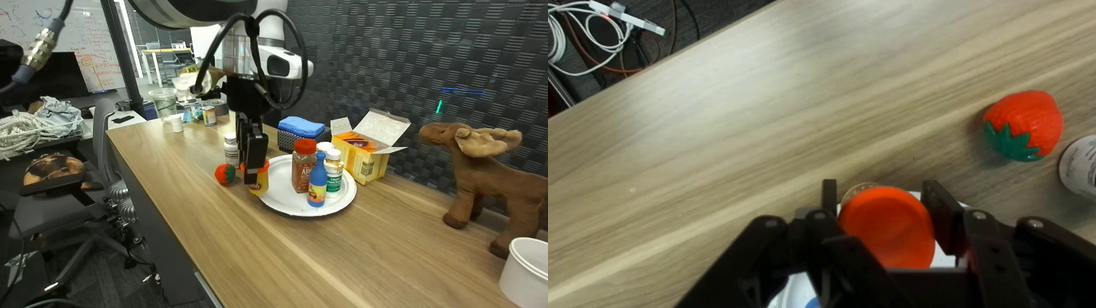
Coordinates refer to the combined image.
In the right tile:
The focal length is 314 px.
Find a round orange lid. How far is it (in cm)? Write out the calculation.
Location: (888, 230)
Edges: (856, 193), (932, 260)
Apparent size = √((932 − 856)² + (260 − 193)²) = 101 px
Physical size ≈ 4.9 cm
Distance from the camera = focal length × physical size ÷ apparent size = 314 × 4.9 ÷ 101 = 15.2 cm
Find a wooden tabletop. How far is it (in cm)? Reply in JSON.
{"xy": [719, 140], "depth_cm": 23.7}
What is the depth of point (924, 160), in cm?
23.7
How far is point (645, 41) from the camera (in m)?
1.240
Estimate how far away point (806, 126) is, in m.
0.233
